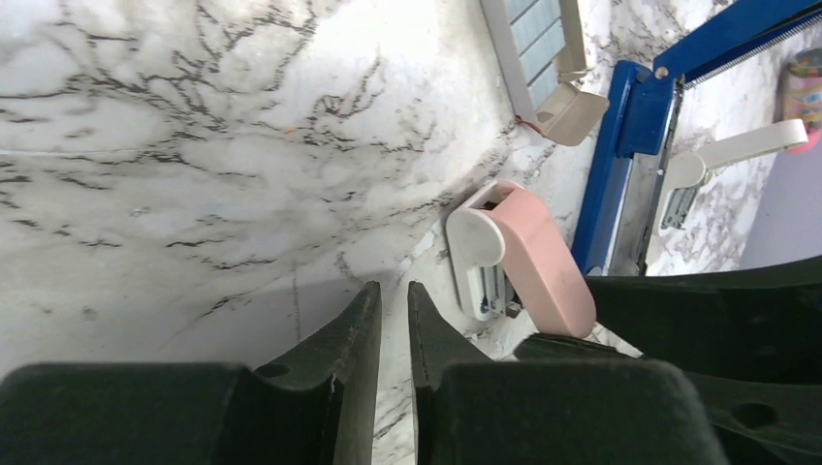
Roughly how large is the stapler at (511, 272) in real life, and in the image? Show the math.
Actual size ≈ 6.1 cm
Opposite edges: (472, 195), (542, 333)
Size in pixels = √((542 − 472)² + (333 − 195)²) = 155 px
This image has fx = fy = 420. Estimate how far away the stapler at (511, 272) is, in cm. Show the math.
Distance from the camera = focal length × actual size ÷ size in pixels = 420 × 6.1 ÷ 155 = 16.5 cm
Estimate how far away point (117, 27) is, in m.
0.088
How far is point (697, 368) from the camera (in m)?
0.174
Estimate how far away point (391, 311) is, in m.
0.167
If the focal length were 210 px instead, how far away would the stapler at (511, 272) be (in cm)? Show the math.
Distance from the camera = focal length × actual size ÷ size in pixels = 210 × 6.1 ÷ 155 = 8.3 cm
